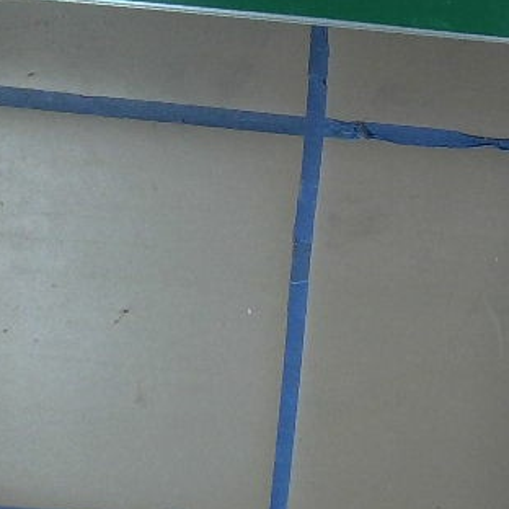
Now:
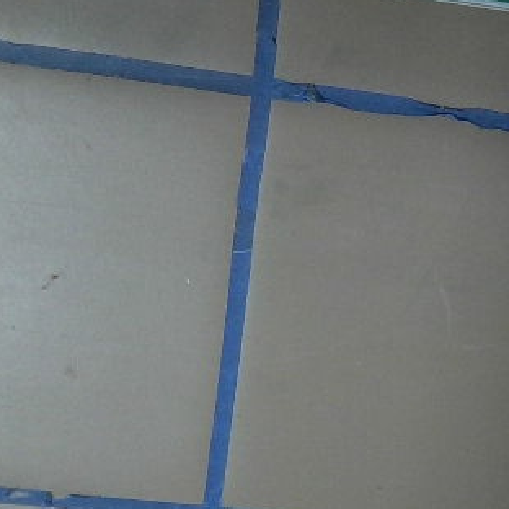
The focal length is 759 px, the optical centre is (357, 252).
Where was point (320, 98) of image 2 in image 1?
[369, 135]
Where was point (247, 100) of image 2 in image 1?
[300, 139]
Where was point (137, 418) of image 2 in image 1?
[204, 444]
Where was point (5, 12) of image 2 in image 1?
[78, 68]
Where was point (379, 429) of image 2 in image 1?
[435, 451]
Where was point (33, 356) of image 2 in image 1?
[106, 386]
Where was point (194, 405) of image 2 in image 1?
[258, 430]
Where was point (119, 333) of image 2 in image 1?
[186, 363]
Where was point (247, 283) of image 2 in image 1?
[304, 311]
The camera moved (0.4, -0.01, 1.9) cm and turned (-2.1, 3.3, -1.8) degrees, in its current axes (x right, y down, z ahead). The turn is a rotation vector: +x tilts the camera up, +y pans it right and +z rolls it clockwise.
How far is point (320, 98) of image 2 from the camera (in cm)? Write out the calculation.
Same point in image 1: (369, 135)
Lens distortion: small
Without the rotation = (369, 135) rotated by (2.1, -3.3, 1.8) degrees = (329, 106)
Parallax in x = 329 − 320 = 9 px, too small to triangulate
Estimated depth ≈ 38.1 cm
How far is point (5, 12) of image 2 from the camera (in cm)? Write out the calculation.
Same point in image 1: (78, 68)
Lens distortion: small
Without the rotation = (78, 68) rotated by (2.1, -3.3, 1.8) degrees = (31, 24)
Parallax in x = 31 − 5 = 26 px
Pixels from centre = 31 − 357 = -326 px
Depth = (focal length × move right − pixels from centre × move ahead) ÷ parallax = (759 × 0.4 − (-326) × 1.9) ÷ 26 = (303.6 − (-619.4)) ÷ 26 = 923 ÷ 26 = 35.5 cm
